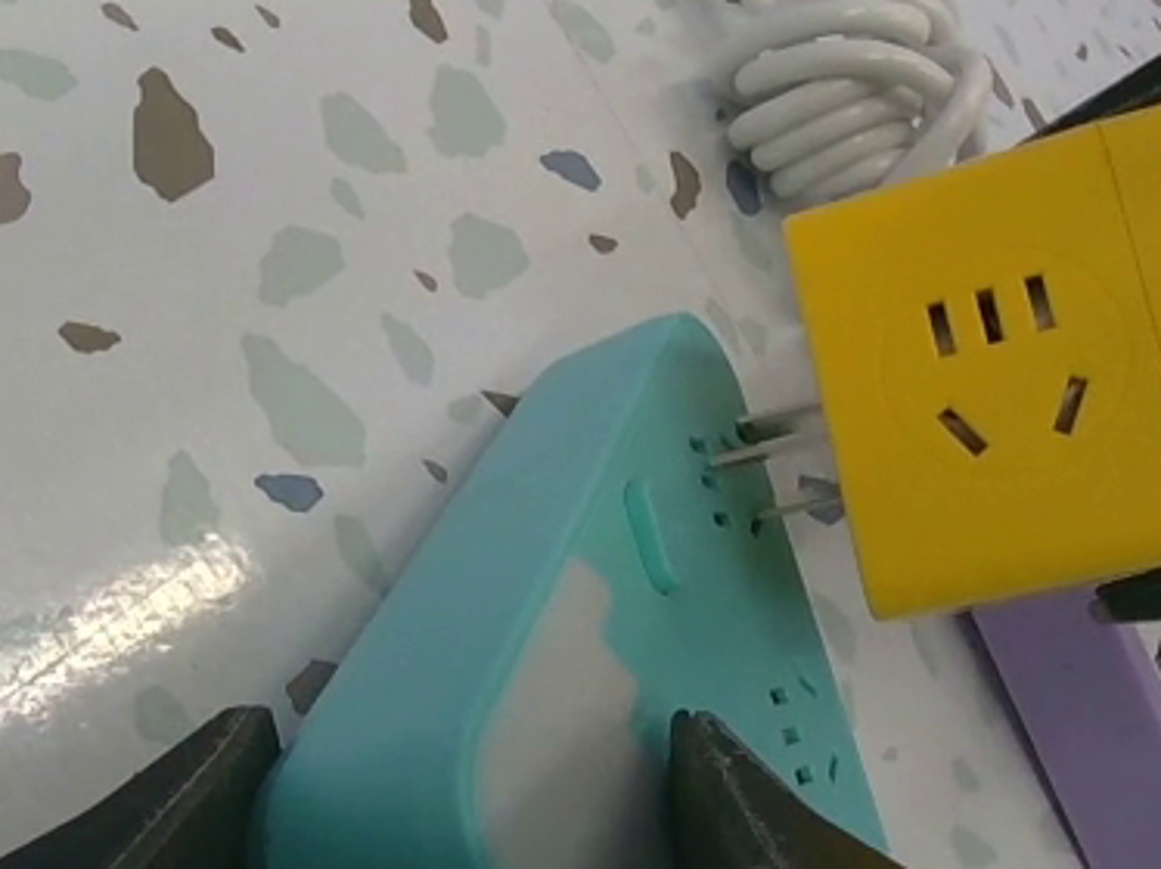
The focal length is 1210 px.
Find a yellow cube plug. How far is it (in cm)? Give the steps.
Position in the image: (1057, 324)
Endpoints: (1010, 150), (1113, 575)
Size in pixels = sqrt((1113 - 1010)**2 + (575 - 150)**2) = 437 px
Real size ~ 5.8 cm
Distance from the camera = focal length * real size / size in pixels = 1210 * 5.8 / 437 = 16.1 cm
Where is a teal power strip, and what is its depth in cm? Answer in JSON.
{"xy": [464, 811], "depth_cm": 11.4}
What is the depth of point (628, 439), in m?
0.17
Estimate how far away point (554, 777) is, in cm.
12.8
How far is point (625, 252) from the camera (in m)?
0.26
